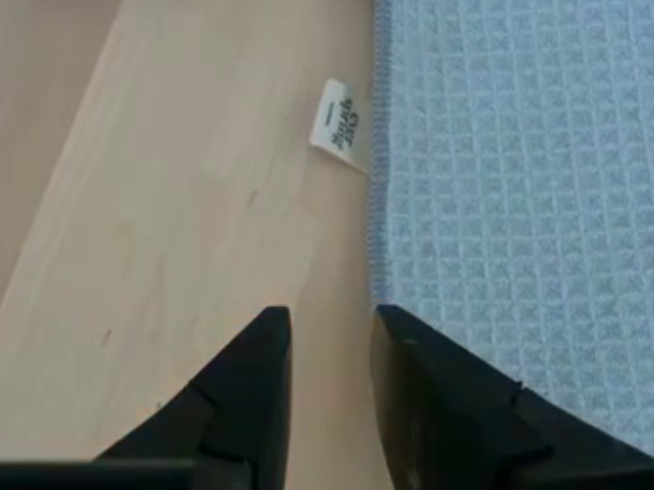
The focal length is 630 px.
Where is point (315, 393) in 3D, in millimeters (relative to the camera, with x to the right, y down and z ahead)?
(-4, 46, 198)

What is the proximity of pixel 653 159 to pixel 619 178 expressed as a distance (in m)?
0.01

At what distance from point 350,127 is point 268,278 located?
0.06 m

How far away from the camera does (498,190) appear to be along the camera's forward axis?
0.20 meters

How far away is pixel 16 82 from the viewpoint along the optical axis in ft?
0.67

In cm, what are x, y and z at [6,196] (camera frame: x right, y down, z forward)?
(-10.7, -1.6, 20.1)

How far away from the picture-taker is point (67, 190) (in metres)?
0.20

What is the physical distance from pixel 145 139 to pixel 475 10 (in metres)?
0.12

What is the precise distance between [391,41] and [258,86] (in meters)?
0.04

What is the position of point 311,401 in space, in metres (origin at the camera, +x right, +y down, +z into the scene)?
(-0.005, 0.048, 0.197)

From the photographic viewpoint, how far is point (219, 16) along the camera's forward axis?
0.21 metres

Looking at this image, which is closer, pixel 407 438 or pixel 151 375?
pixel 407 438

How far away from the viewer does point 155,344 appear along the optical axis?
198 millimetres

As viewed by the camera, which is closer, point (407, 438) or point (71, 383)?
point (407, 438)

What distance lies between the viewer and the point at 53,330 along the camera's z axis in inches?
7.78

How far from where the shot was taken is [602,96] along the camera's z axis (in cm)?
20.5

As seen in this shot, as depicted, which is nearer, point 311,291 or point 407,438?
point 407,438

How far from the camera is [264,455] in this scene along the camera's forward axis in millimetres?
69

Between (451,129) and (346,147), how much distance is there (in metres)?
0.03

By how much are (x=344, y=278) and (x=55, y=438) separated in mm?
105

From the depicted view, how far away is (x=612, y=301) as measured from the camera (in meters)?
0.20
